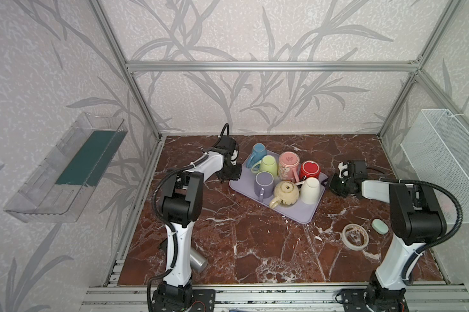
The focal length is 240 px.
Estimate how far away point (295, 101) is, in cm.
114.0
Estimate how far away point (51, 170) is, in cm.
64.9
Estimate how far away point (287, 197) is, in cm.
92.0
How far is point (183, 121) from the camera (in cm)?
121.8
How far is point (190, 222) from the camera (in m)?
0.604
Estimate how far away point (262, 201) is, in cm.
96.4
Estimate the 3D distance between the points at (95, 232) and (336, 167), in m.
0.998
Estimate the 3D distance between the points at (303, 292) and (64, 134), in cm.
88.8
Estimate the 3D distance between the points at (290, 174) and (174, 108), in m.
0.646
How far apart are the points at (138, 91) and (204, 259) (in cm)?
76.7
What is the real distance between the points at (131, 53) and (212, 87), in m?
0.338
